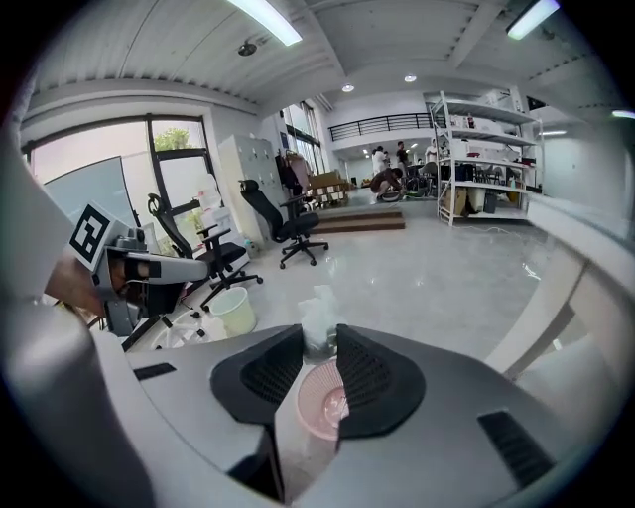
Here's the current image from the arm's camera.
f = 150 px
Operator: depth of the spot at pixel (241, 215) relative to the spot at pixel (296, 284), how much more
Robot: It's 2.8 feet deeper.
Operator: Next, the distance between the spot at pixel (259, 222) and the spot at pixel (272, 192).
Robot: Roughly 2.1 feet in a straight line.
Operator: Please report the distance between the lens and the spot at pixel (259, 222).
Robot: It's roughly 7.5 feet from the lens.
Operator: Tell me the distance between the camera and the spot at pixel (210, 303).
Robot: Somewhere near 4.3 feet.
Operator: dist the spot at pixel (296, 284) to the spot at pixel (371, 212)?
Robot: The distance is about 6.3 feet.
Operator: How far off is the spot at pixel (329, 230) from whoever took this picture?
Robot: Looks like 8.5 feet.
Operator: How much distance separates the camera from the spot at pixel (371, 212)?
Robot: That's 8.4 feet.
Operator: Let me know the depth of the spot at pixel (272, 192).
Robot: Around 8.2 feet.
